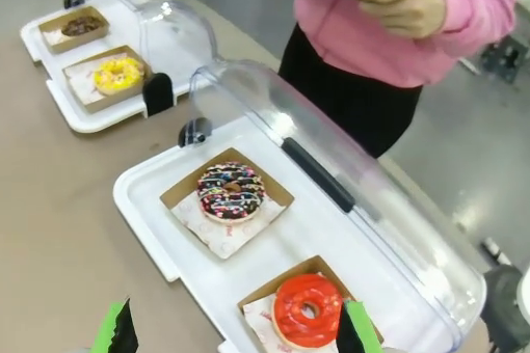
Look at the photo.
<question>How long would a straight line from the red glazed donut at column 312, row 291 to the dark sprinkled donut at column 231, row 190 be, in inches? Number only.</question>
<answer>7.0</answer>
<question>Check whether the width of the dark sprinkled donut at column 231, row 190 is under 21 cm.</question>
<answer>Yes.</answer>
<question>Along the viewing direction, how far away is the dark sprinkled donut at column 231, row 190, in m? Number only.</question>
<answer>0.523</answer>
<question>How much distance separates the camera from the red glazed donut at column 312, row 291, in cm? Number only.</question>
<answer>43.8</answer>
